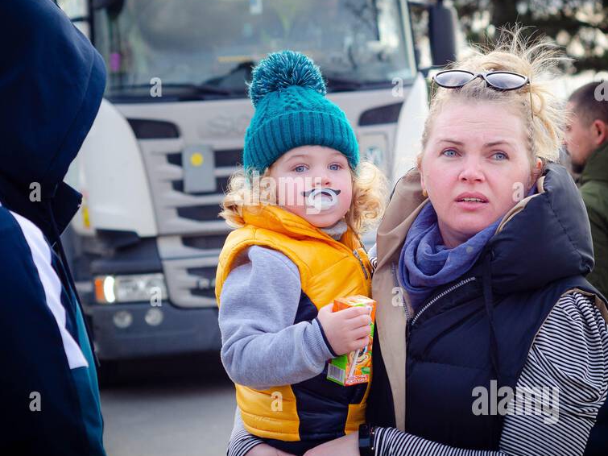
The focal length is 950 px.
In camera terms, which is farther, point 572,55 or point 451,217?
point 572,55

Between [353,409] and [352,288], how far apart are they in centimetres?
29

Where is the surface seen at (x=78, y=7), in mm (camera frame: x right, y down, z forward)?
(-1720, -1680, 7170)

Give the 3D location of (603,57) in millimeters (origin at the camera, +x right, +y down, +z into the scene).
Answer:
(5290, -3008, 16864)

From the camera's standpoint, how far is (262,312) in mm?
2099

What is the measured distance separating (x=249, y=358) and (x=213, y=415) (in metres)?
4.92

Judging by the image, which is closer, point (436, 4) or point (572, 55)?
point (436, 4)

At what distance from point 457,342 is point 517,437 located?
0.72 feet

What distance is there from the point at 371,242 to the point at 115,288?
195 cm

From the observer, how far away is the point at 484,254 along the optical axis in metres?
2.00

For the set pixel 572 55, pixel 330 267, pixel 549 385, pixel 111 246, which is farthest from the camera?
pixel 572 55

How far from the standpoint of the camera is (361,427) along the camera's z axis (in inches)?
79.1

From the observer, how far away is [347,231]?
2383mm

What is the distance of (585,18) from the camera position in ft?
56.0

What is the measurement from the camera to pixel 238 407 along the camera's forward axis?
2.26m

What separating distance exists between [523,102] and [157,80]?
17.1 ft

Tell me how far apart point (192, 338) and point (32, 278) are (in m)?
5.63

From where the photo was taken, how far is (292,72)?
253 centimetres

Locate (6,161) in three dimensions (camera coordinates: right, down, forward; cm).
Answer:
(-55, -12, 172)

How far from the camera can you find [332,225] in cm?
234

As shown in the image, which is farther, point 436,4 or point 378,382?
point 436,4

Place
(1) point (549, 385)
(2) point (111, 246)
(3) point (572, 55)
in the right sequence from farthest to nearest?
(3) point (572, 55), (2) point (111, 246), (1) point (549, 385)

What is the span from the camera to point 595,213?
11.3 feet
